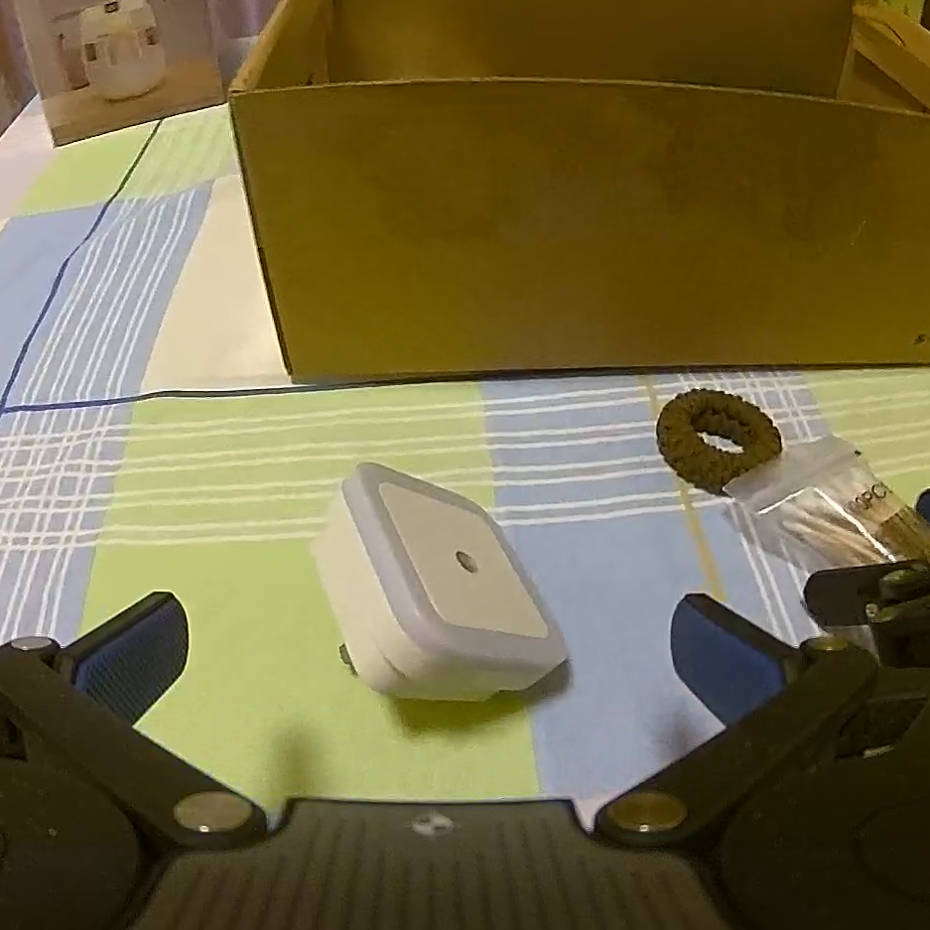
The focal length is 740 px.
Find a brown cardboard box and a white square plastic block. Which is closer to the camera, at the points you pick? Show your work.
Brown cardboard box: at (508, 156), depth ≈ 22.7 cm
White square plastic block: at (437, 608), depth ≈ 17.5 cm
Depths: 17.5 < 22.7
Closer: white square plastic block
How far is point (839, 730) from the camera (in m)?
0.07
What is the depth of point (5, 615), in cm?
23.1
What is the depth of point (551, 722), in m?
0.21
